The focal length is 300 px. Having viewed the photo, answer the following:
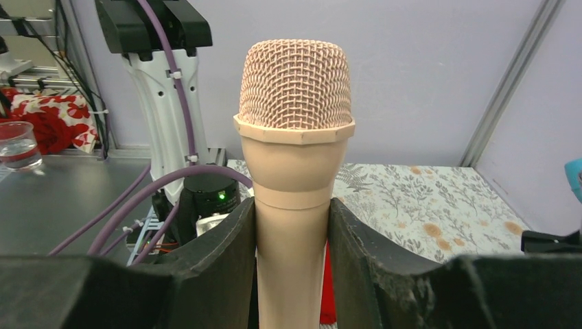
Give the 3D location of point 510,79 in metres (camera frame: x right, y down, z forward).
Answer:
(0.544, -0.222, 0.738)

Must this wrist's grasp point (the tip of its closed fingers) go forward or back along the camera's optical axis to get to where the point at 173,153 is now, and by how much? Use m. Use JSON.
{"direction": "forward", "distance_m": 0.187}

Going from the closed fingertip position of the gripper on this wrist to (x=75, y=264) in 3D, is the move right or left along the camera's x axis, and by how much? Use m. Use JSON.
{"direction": "left", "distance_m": 0.024}

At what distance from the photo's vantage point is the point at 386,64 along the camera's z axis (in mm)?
717

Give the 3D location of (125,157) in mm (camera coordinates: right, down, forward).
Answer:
(-432, -27, 757)

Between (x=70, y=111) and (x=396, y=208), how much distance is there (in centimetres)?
84.3

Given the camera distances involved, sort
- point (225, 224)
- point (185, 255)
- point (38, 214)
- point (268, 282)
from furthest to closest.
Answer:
point (38, 214) > point (268, 282) > point (225, 224) > point (185, 255)

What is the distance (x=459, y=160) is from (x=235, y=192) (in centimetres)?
82.6

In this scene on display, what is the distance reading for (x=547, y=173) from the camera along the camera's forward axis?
65.7 cm

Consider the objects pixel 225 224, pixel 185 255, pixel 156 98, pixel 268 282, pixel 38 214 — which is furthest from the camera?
pixel 38 214

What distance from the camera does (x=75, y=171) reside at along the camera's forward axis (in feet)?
2.28

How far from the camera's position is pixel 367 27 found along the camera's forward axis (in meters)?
0.66

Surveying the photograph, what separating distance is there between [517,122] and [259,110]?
0.86 metres

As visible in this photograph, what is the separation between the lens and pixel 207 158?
363 millimetres

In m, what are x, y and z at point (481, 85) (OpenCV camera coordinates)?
(0.487, -0.215, 0.764)

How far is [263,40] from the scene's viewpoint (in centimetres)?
66.5

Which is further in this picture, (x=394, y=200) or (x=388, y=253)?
(x=394, y=200)

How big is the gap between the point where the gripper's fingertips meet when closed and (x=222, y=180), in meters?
0.17

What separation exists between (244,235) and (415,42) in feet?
2.39

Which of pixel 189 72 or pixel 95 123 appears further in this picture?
pixel 95 123

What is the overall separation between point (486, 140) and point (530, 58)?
8.89 inches

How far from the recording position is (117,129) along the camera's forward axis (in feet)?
2.46

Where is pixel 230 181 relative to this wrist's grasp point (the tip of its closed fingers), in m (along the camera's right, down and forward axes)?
(-0.064, -0.005, 0.152)

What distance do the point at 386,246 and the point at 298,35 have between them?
66.2 cm

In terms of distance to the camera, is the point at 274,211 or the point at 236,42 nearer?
the point at 274,211

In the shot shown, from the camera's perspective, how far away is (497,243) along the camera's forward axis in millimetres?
626

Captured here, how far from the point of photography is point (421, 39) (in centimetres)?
68.6
